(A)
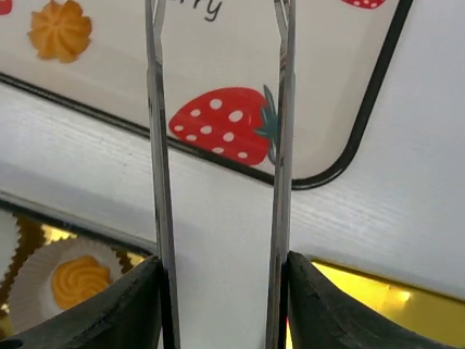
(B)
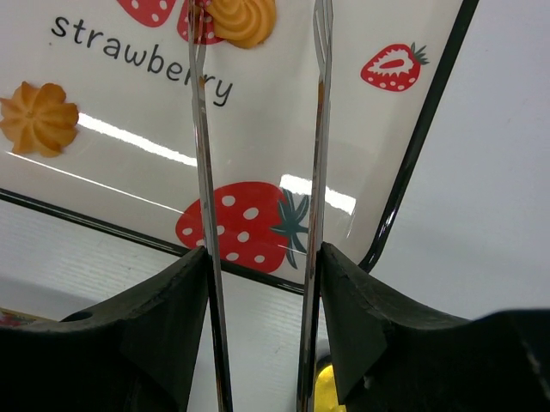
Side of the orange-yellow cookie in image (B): left.
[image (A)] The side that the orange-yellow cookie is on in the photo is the left.
